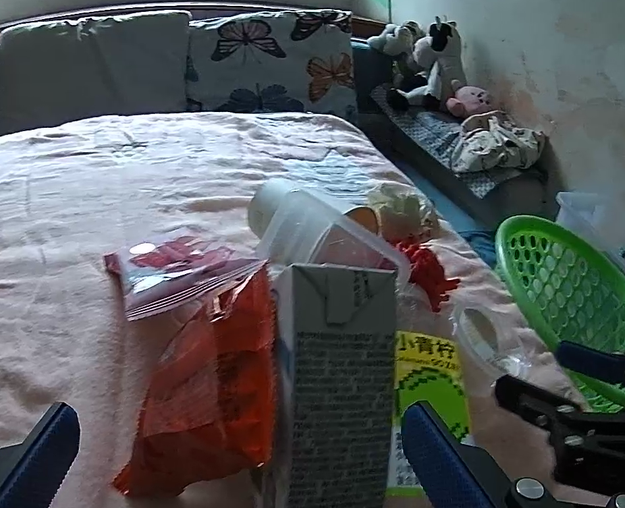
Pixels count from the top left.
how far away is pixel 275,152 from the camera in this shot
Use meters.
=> 0.490 meters
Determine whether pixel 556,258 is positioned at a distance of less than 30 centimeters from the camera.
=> no
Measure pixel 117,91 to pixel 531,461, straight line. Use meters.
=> 1.183 meters
